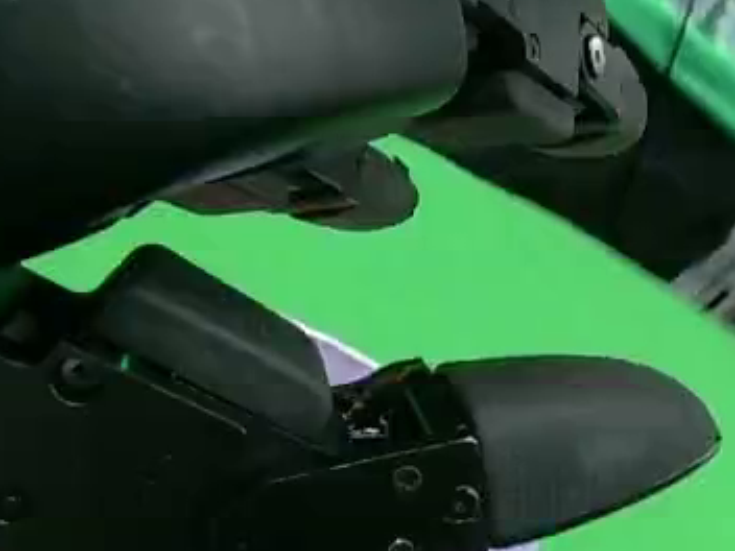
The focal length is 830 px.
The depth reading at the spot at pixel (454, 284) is 41.4cm.
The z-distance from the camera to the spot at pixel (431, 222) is 44.5cm.
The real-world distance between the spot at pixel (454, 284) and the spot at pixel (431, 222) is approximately 4.6cm.
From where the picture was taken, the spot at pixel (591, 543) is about 33.0cm away.
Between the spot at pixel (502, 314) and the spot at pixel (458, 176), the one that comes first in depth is the spot at pixel (502, 314).
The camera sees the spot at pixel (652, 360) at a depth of 46.6cm.
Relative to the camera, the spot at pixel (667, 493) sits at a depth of 38.3cm.
